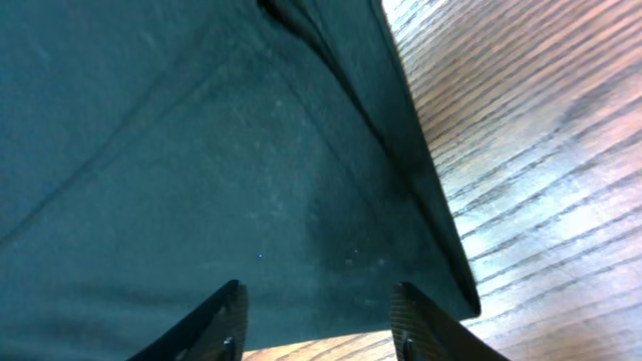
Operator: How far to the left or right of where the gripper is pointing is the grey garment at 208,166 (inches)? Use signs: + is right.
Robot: -2.0
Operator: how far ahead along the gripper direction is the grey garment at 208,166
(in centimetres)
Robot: 6.4
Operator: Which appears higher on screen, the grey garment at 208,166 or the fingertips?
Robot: the grey garment at 208,166
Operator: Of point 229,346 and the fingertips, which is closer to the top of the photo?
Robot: the fingertips
